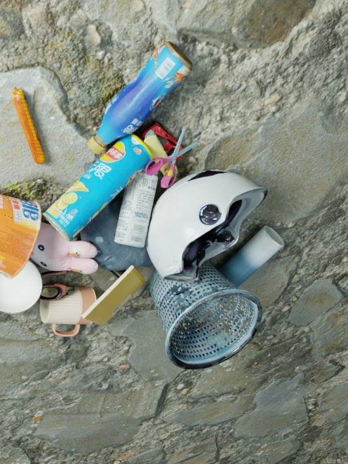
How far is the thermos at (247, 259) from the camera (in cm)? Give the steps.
Edge pixels: (226, 278), (277, 232)
Real size across the line of sight ≈ 16.2 cm
Apparent size = √((277 - 226)² + (278 - 232)²) = 69 px
Focal length ≈ 590 px
Depth = focal length × real size / apparent size = 590 × 16.2 / 69 = 138.5 cm
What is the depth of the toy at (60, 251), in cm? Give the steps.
Edge pixels: (35, 241), (97, 269)
Real size across the line of sight ≈ 13.2 cm
Apparent size = √((97 - 35)² + (269 - 241)²) = 68 px
Depth = focal length × real size / apparent size = 590 × 13.2 / 68 = 114.5 cm
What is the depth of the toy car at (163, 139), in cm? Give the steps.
Edge pixels: (146, 129), (175, 147)
Real size across the line of sight ≈ 6.4 cm
Apparent size = √((175 - 146)² + (147 - 129)²) = 34 px
Depth = focal length × real size / apparent size = 590 × 6.4 / 34 = 111.1 cm
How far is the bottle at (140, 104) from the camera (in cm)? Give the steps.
Edge pixels: (181, 52), (90, 149)
Real size across the line of sight ≈ 22.2 cm
Apparent size = √((181 - 90)² + (149 - 52)²) = 133 px
Depth = focal length × real size / apparent size = 590 × 22.2 / 133 = 98.5 cm
